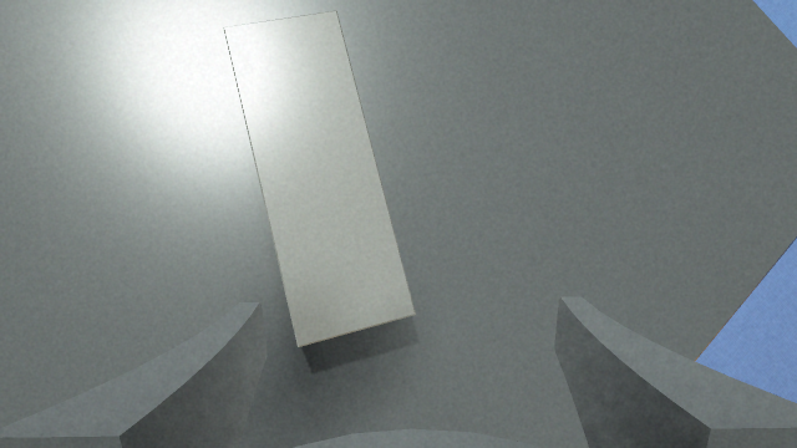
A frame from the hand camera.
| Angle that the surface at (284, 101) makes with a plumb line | 90° |
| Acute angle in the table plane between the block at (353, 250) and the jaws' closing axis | 76° |
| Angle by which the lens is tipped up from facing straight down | 13° |
